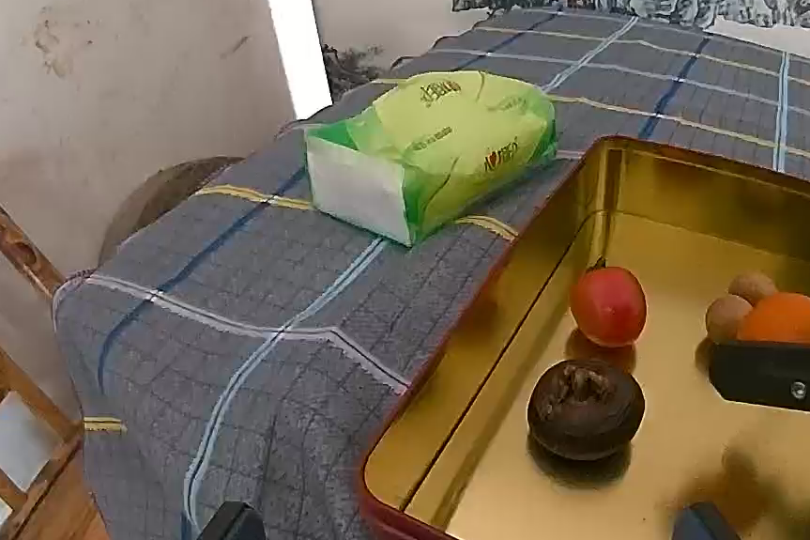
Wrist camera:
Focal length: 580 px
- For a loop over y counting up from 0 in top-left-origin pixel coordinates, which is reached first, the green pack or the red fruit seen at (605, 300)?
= the green pack
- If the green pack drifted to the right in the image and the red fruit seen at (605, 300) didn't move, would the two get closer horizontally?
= yes
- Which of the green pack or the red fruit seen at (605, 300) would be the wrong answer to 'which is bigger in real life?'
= the red fruit
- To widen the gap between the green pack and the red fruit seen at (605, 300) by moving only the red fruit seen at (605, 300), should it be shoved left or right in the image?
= right
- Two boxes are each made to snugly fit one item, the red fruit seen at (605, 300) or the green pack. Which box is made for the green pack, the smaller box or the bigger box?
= the bigger box
